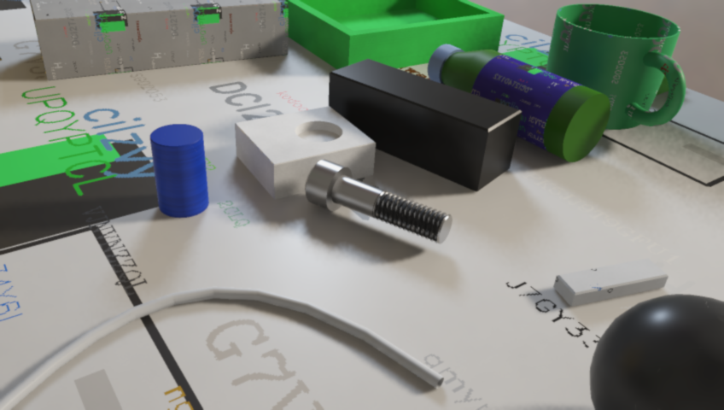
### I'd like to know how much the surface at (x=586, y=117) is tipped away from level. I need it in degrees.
90

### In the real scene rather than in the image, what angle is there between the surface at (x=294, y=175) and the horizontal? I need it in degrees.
90

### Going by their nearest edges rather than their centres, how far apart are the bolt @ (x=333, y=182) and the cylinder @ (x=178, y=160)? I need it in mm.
51

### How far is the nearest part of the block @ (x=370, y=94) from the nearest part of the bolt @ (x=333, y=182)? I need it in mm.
54

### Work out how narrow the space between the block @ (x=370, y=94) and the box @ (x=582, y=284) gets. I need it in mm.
86

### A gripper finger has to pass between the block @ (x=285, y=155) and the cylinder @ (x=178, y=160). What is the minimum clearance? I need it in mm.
32

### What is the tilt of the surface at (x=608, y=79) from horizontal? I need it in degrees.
87

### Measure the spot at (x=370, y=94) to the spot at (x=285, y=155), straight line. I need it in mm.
76

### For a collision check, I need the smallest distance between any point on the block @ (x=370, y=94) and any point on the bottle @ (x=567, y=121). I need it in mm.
25

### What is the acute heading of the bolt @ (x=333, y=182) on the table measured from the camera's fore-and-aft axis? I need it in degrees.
60

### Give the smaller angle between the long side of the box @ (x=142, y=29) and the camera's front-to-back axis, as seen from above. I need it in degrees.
61

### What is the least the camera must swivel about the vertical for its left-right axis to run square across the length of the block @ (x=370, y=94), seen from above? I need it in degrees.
53

